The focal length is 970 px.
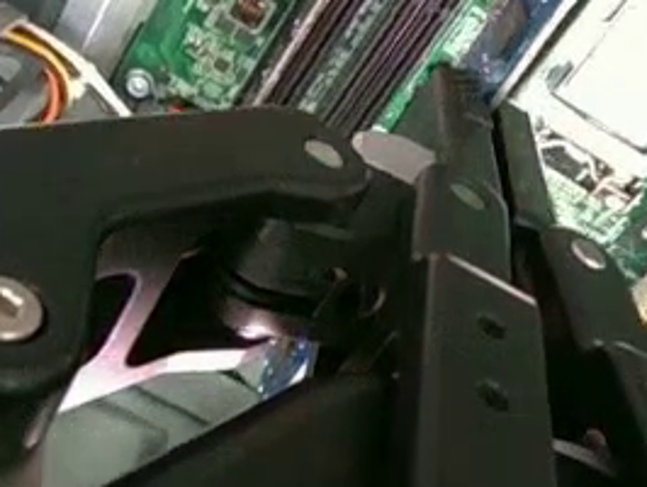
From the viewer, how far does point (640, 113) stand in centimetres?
25.6

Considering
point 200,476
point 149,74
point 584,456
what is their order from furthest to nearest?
point 149,74
point 584,456
point 200,476

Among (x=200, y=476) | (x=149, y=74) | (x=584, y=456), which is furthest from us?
(x=149, y=74)

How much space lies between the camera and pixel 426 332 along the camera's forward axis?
0.296 ft

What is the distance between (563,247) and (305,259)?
0.036 meters

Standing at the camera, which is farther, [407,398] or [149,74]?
[149,74]

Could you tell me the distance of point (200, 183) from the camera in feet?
0.332

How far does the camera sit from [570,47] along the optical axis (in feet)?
0.821

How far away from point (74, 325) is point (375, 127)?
19.9 cm

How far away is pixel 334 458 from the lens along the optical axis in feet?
0.267

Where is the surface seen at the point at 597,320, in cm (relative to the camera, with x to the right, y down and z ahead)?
(3.3, 0.9, 11.4)

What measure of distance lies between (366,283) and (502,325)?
0.023 metres

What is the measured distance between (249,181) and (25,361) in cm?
3.8

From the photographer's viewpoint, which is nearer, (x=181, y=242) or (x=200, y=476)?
(x=200, y=476)

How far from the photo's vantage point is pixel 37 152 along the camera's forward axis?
94 mm

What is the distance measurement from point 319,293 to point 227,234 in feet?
0.045

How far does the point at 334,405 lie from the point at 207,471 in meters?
0.015

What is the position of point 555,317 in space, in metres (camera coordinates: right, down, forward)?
(0.028, 0.009, 0.113)

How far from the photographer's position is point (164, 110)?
269mm

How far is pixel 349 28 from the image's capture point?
0.253 metres

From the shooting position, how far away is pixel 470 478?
0.250 feet

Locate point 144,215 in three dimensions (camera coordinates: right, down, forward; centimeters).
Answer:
(-1.7, -0.3, 9.4)
